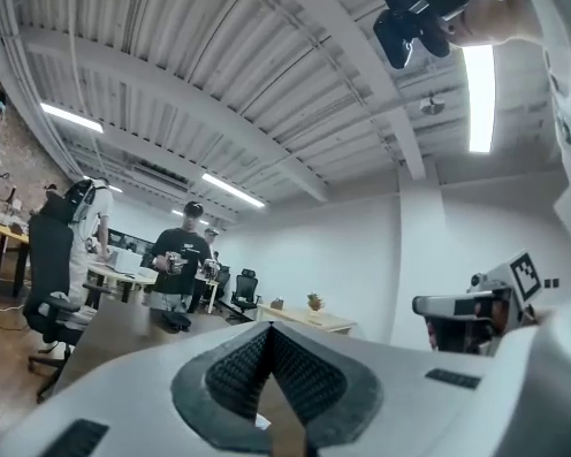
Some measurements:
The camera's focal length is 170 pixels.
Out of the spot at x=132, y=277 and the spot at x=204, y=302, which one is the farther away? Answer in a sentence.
The more distant is the spot at x=204, y=302.
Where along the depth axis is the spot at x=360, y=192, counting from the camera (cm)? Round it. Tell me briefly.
Roughly 275 cm.
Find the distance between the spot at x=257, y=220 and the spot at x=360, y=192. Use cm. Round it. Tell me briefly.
Looks like 272 cm.
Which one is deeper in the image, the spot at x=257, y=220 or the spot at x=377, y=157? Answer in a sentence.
The more distant is the spot at x=257, y=220.
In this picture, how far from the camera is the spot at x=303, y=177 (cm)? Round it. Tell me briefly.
Close to 270 cm.
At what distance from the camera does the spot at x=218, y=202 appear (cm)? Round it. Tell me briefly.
Depth: 483 cm.
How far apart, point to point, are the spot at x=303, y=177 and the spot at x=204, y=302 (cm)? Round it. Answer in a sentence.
It comes to 373 cm.
